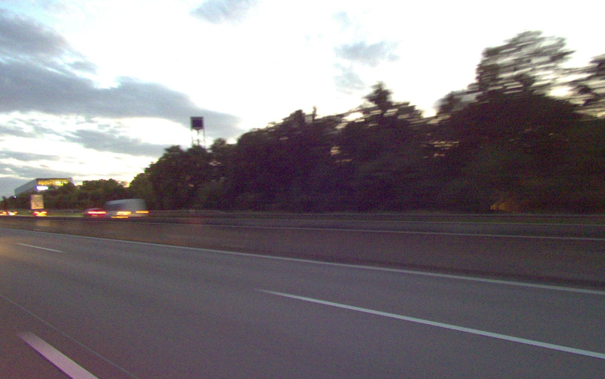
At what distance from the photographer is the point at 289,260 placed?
1152cm

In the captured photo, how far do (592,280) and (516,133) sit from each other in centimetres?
3207

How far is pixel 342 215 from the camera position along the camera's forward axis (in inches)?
1420

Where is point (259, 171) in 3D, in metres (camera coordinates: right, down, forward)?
(-5.75, -2.25, 52.77)

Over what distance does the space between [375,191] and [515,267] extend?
100 feet

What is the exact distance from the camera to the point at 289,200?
51672 mm

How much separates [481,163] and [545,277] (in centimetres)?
2888

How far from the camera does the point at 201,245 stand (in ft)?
51.3

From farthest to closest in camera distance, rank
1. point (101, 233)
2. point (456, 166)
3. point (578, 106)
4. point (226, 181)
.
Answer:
point (226, 181) → point (456, 166) → point (578, 106) → point (101, 233)

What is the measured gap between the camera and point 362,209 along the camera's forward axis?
40.6 meters

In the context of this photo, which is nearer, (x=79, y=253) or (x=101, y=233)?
(x=79, y=253)

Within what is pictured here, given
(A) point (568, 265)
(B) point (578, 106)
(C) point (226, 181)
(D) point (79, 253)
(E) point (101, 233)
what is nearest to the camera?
(A) point (568, 265)

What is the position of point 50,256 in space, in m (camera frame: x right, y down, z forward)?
(-8.67, 2.23, 13.63)

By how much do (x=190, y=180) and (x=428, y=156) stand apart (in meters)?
41.8

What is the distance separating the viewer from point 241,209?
186 feet

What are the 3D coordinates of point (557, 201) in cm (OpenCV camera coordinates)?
(1904, 91, 2922)

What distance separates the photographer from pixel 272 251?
12813mm

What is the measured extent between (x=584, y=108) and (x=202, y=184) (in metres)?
53.0

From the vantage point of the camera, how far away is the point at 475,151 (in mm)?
37234

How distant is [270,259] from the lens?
11614 mm

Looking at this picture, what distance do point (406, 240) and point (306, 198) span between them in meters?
36.5

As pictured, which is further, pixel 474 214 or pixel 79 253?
pixel 474 214

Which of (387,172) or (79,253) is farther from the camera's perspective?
(387,172)
